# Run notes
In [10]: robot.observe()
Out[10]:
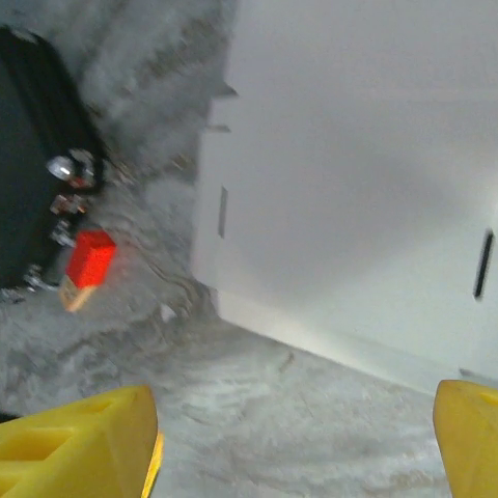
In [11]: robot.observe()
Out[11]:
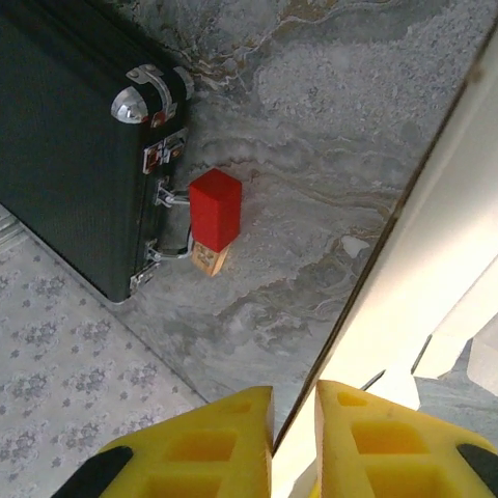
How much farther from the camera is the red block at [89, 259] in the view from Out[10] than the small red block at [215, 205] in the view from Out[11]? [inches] 5.0 inches.
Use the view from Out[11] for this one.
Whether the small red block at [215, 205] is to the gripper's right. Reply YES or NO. NO.
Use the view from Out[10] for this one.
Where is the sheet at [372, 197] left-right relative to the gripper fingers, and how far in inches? 2.0 inches right.
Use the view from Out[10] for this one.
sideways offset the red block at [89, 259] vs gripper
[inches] 8.5 inches left.
